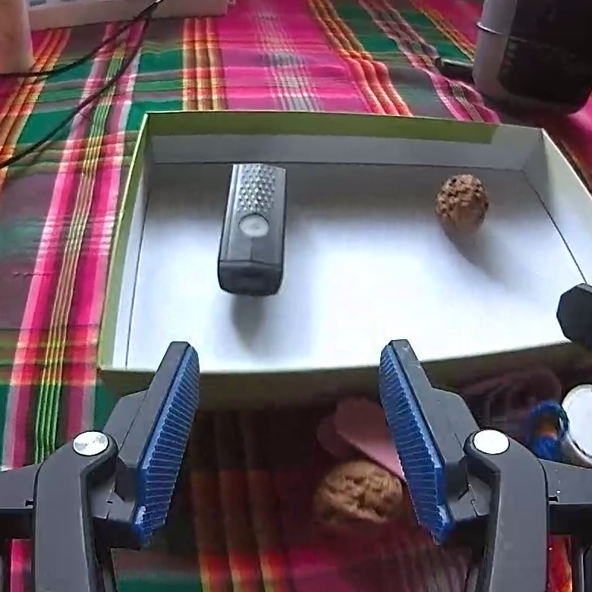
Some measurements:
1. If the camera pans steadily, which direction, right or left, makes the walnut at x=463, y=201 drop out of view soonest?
left
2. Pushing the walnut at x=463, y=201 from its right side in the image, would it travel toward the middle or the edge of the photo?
the middle
